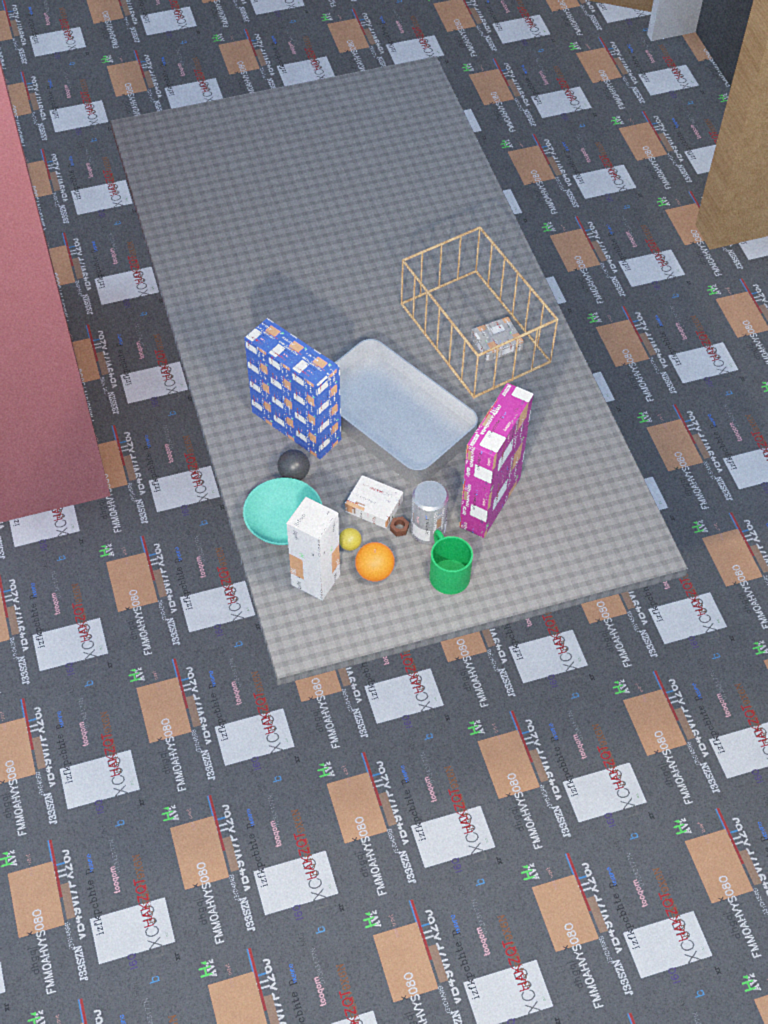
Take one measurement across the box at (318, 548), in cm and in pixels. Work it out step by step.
Real size ≈ 8.9 cm
Endpoints: (289, 549), (338, 548)
Apparent size = √((338 − 289)² + (549 − 548)²) = 49 px
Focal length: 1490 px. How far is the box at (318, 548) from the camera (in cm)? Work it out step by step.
Depth = focal length × real size / apparent size = 1490 × 8.9 / 49 = 270.6 cm
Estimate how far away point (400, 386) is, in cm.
299.4
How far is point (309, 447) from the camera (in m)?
2.89
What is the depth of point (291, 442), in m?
2.92
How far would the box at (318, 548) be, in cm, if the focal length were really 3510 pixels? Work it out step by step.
Depth = focal length × real size / apparent size = 3510 × 8.9 / 49 = 637.5 cm
